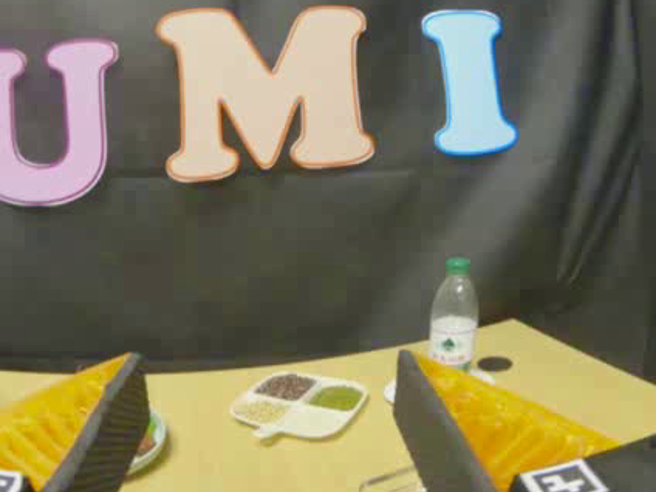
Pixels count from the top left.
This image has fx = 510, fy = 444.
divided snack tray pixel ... (299,403)
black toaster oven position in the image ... no black toaster oven in this image
